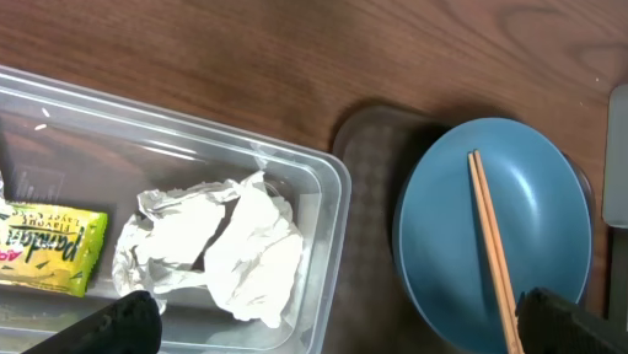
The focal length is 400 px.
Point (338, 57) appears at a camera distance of thirty-six centimetres.
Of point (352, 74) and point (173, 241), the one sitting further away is point (352, 74).
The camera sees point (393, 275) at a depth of thirty-five centimetres.
